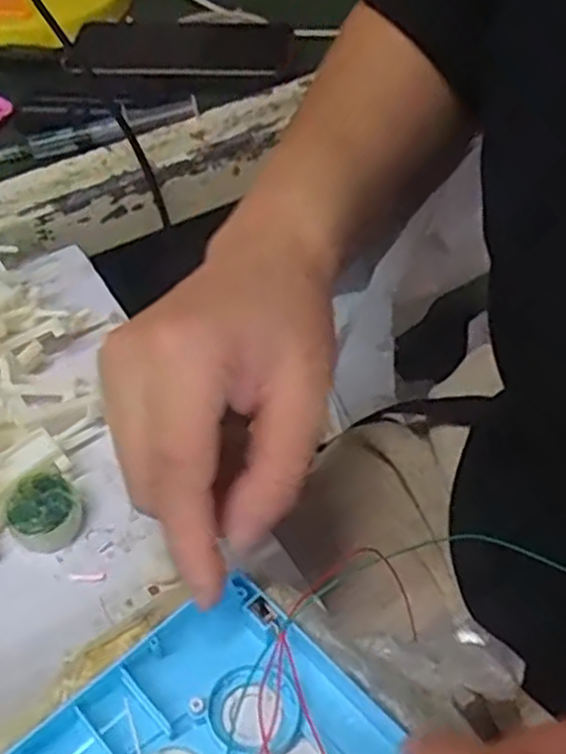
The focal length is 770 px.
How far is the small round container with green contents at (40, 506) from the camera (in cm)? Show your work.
Opposite edges: (45, 468), (45, 553)
Actual size ≈ 3.8 cm
Apparent size = 553 − 468 = 85 px
Distance from the camera = focal length × actual size ÷ apparent size = 770 × 3.8 ÷ 85 = 34.4 cm
